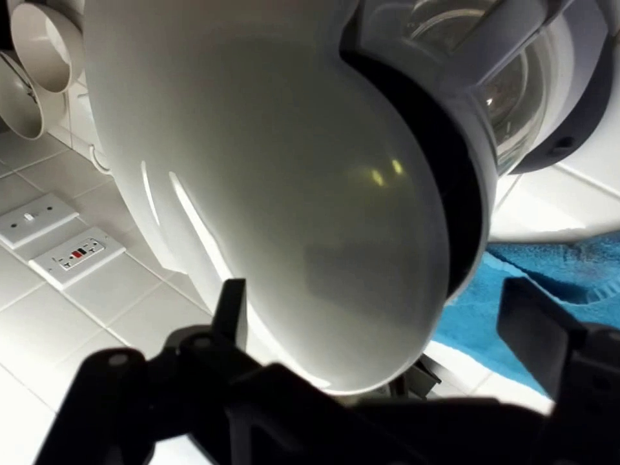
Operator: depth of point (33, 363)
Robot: 55.5 cm
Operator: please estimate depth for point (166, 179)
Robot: 23.9 cm
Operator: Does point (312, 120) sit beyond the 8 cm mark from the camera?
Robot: yes
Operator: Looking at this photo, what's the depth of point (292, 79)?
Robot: 17.2 cm
